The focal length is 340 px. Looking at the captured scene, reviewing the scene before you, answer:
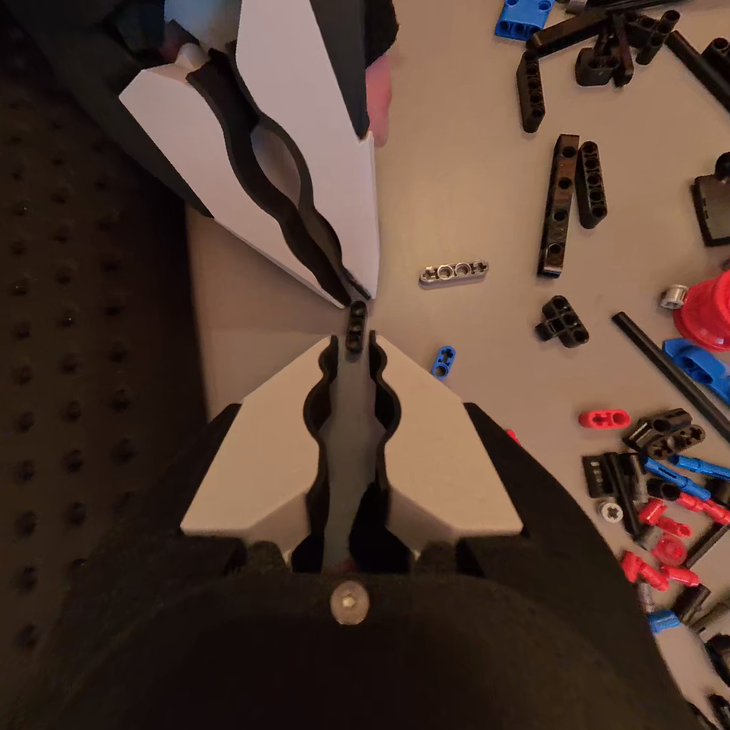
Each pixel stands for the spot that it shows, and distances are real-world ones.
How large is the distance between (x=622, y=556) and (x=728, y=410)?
74 millimetres

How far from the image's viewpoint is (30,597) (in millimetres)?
128

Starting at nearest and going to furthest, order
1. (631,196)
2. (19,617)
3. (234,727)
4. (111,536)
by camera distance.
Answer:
1. (234,727)
2. (111,536)
3. (19,617)
4. (631,196)

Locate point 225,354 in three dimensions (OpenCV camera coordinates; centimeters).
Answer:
(-6.9, -0.5, 16.2)

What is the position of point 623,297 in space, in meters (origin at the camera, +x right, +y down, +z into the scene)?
(0.114, -0.030, 0.154)

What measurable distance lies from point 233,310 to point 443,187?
0.398 ft

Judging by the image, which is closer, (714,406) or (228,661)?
(228,661)

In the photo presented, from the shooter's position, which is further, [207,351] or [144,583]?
[207,351]

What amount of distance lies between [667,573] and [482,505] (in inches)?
4.69

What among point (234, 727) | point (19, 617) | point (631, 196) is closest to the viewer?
point (234, 727)

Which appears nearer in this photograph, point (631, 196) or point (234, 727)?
point (234, 727)

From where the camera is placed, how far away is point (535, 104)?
0.17 meters

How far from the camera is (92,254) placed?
0.15m

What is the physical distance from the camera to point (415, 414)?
9.1 centimetres

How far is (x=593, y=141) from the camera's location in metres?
0.16

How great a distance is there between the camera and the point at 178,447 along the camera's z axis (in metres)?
0.14

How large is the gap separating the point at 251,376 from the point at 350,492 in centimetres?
7.1

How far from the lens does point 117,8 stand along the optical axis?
8.4 cm

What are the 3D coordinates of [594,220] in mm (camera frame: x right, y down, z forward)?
(101, -64, 154)

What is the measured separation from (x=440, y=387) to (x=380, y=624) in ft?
0.21

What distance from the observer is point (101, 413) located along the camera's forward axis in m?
0.14

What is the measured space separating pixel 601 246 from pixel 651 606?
0.15 metres

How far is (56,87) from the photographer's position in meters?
0.17
